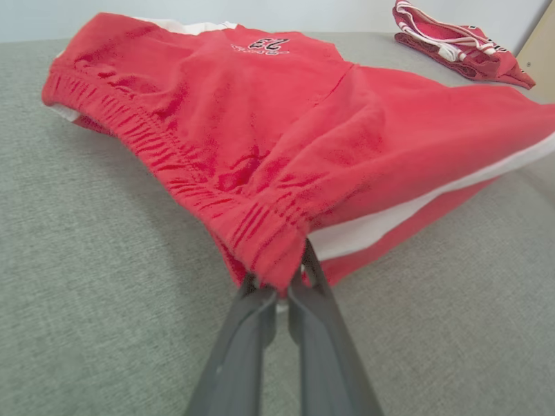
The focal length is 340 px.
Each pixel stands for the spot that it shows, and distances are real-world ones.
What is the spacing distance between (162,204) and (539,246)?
0.875ft

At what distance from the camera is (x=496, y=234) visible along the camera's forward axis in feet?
0.784

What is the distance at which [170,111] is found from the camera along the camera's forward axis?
19.3 cm

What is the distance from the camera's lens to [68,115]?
20.4 cm

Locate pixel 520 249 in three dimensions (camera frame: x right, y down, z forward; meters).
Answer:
(0.174, 0.030, 0.236)

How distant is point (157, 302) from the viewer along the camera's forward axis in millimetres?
144

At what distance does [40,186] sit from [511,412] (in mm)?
261

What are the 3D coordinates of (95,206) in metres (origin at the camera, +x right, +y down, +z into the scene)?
(-0.091, -0.001, 0.169)

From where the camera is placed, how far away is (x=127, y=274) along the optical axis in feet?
0.487

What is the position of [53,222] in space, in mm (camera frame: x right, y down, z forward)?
(-105, 7, 157)

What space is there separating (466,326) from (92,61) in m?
0.268

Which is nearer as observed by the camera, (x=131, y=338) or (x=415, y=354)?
(x=131, y=338)

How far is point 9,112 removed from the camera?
206mm

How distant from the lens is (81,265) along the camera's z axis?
0.146 metres

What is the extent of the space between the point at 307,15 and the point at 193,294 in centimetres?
64.9

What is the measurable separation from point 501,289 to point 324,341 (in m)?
0.189

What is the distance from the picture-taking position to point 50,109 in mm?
215

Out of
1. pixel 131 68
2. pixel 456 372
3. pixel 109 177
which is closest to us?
pixel 456 372

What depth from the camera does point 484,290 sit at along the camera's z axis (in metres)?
0.201

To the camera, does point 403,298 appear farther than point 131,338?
Yes

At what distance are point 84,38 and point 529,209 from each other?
347 mm

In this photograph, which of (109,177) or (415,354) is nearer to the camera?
(415,354)

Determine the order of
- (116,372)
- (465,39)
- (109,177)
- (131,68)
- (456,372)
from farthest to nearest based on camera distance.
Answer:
1. (465,39)
2. (131,68)
3. (109,177)
4. (456,372)
5. (116,372)
